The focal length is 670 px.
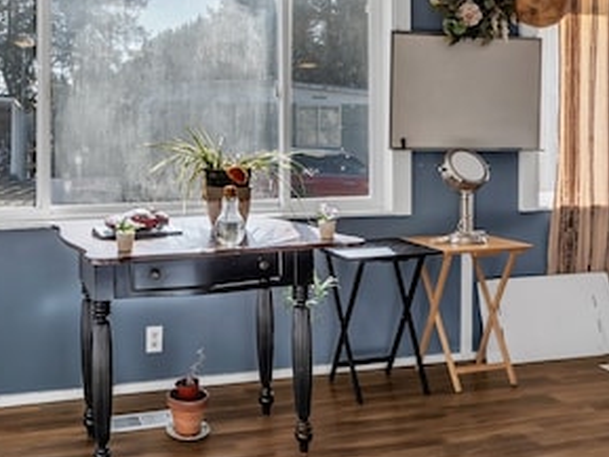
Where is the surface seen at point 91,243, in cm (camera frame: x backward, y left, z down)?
(-242, 80, 6)

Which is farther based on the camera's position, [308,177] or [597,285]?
[597,285]

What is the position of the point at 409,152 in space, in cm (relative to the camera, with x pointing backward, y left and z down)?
(-383, -56, -43)

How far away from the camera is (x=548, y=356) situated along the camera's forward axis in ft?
13.8

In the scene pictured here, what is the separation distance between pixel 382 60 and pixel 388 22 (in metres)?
0.21

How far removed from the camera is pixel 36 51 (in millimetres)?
2946

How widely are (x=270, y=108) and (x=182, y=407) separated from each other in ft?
5.28

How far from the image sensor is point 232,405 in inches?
126

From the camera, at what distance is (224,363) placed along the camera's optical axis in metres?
3.45

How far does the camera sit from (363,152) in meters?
3.82

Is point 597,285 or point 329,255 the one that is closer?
point 329,255

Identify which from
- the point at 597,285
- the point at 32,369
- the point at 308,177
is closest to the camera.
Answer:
the point at 32,369

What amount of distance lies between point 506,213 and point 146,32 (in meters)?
2.30

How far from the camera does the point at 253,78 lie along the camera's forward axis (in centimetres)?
349

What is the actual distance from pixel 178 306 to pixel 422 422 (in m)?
1.21

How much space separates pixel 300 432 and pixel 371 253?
2.93 feet

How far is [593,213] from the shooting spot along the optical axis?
169 inches

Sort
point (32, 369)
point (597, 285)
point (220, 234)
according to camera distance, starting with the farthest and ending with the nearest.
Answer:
point (597, 285), point (32, 369), point (220, 234)

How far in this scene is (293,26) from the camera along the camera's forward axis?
3.54 metres

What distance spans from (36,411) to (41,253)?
0.72 metres

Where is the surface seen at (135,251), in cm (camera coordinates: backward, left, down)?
(-231, 60, 8)

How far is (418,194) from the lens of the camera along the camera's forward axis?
3894 mm

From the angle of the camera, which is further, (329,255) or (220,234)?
(329,255)
